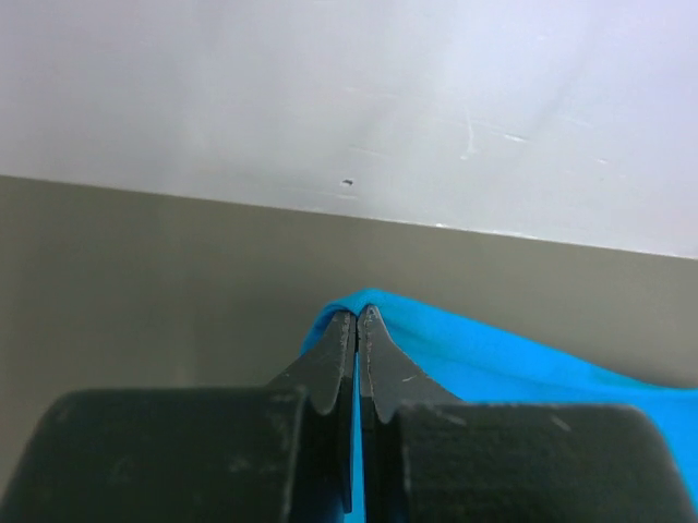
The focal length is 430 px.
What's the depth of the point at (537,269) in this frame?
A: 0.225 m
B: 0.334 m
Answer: B
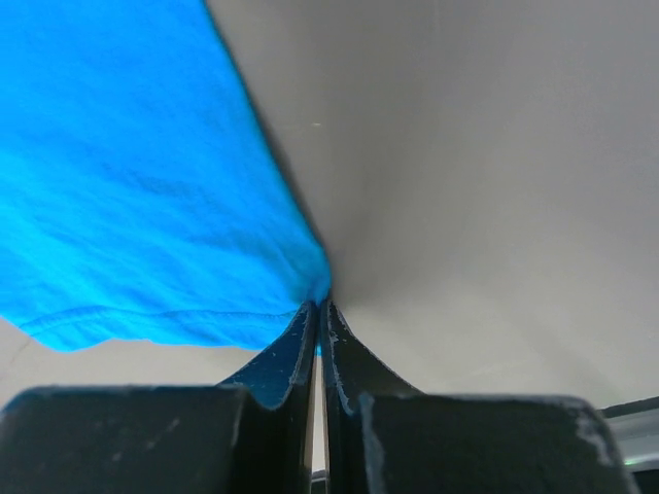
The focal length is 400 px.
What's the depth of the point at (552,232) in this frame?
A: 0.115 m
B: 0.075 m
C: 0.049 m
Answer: A
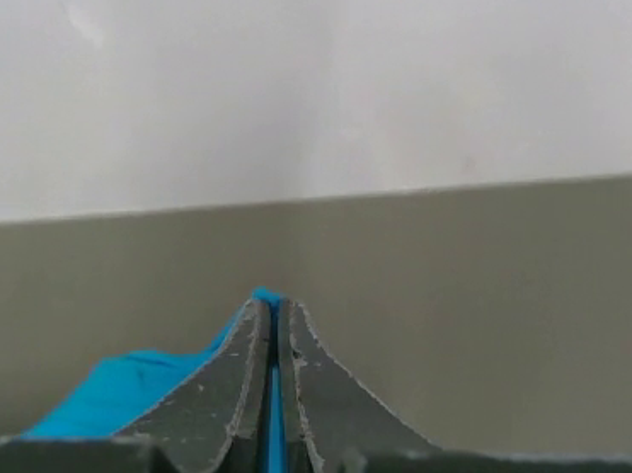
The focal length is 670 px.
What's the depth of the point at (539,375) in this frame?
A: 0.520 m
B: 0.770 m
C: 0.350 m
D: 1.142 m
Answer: C
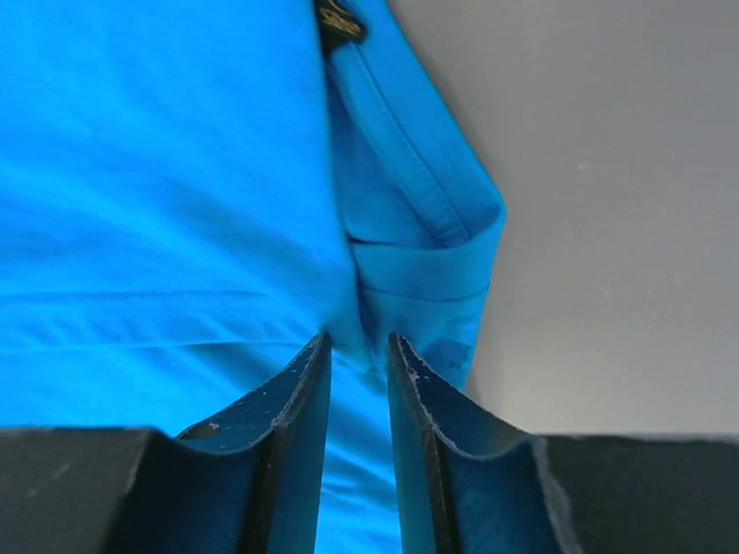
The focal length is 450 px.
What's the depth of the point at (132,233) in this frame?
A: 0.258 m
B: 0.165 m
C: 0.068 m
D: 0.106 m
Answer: B
